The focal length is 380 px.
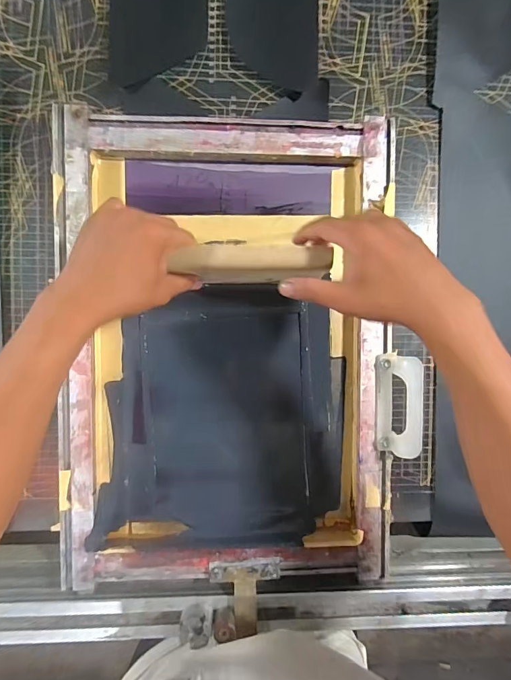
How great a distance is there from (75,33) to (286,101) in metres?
0.27

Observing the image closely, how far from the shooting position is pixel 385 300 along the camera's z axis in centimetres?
29.0

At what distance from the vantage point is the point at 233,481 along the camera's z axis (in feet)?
1.63

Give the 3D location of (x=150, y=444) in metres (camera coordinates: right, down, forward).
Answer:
(-0.133, 0.132, 0.481)

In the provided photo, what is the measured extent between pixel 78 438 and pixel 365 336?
36.7 cm

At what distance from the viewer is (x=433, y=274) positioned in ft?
0.92

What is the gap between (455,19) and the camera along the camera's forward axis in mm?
472

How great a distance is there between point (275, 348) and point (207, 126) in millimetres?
278

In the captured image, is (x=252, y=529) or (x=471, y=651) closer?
(x=252, y=529)

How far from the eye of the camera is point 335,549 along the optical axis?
1.546ft

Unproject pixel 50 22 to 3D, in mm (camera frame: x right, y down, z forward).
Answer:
(-246, -381, 455)

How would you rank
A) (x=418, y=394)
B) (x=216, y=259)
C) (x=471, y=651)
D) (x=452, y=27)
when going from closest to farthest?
(x=216, y=259)
(x=418, y=394)
(x=452, y=27)
(x=471, y=651)

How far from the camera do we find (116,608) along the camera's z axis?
46.4 cm

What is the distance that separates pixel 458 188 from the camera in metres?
0.50

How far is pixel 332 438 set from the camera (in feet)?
1.61

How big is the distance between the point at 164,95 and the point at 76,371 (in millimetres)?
350

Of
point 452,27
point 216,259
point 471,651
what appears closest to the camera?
point 216,259

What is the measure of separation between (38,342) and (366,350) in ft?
1.14

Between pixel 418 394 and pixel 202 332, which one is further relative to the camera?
pixel 202 332

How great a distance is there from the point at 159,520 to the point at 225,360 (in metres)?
0.22

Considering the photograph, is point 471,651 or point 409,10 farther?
point 471,651

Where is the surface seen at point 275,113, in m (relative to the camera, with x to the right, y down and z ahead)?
(0.025, -0.284, 0.469)

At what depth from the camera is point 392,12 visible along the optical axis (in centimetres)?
46.6
